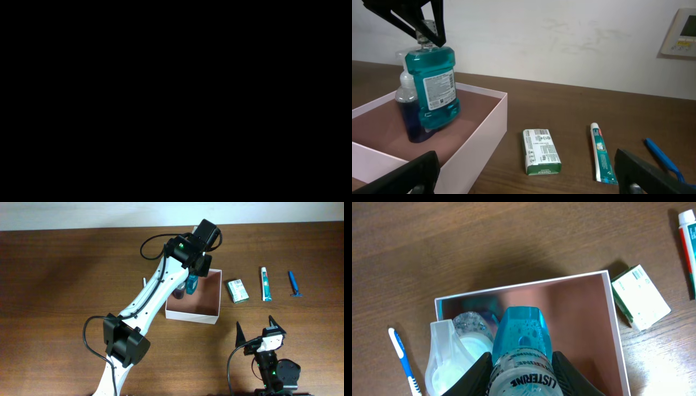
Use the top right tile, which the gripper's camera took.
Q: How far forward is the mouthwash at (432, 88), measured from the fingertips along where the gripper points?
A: 17.8 centimetres.
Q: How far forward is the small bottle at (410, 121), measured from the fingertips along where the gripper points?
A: 18.7 centimetres.
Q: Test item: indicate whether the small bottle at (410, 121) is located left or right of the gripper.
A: Left.
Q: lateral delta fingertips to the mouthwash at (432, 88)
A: 14.1 centimetres left.
